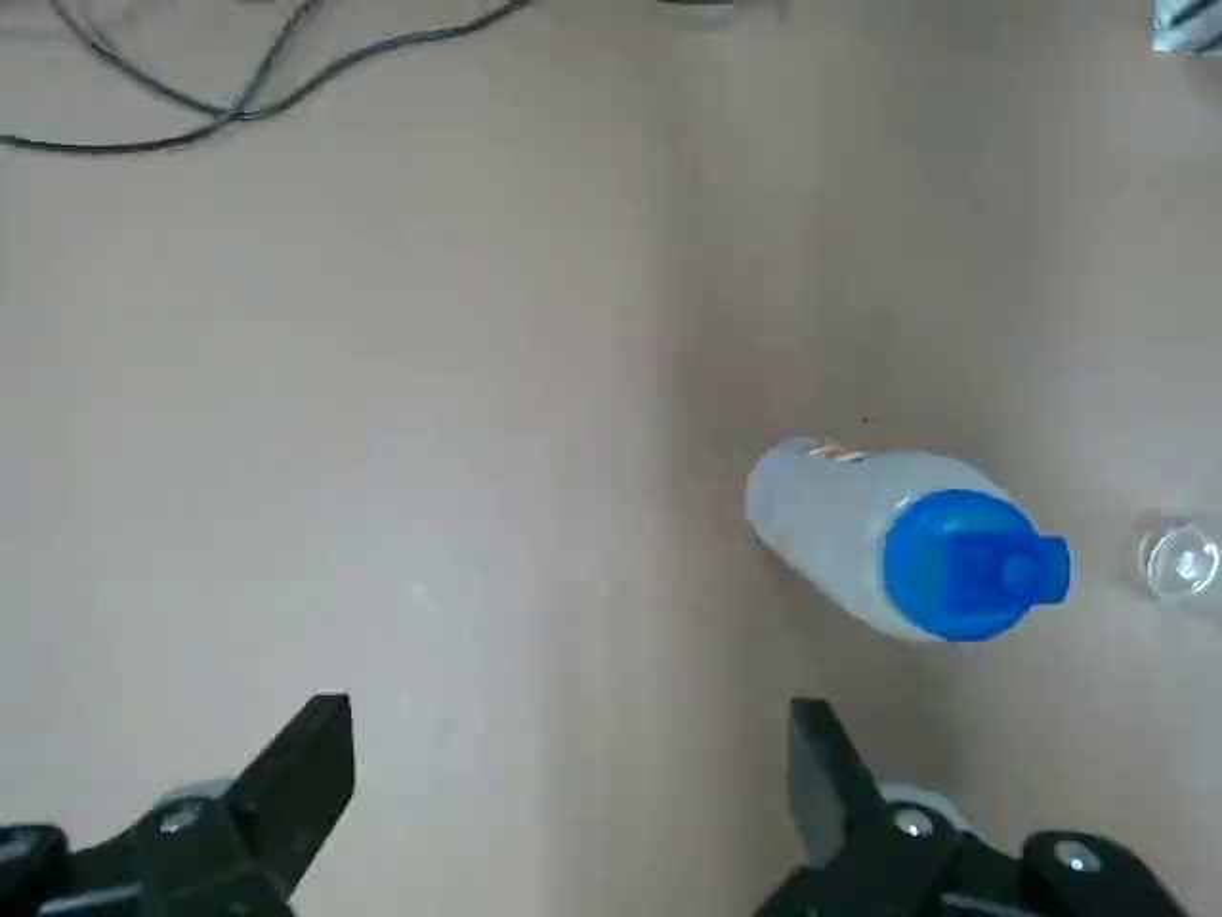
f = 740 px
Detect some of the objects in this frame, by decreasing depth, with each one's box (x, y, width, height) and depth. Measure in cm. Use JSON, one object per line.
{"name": "clear glass object", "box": [1138, 518, 84, 84], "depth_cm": 55.4}
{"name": "white bottle blue cap", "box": [882, 489, 189, 153], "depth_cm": 29.5}

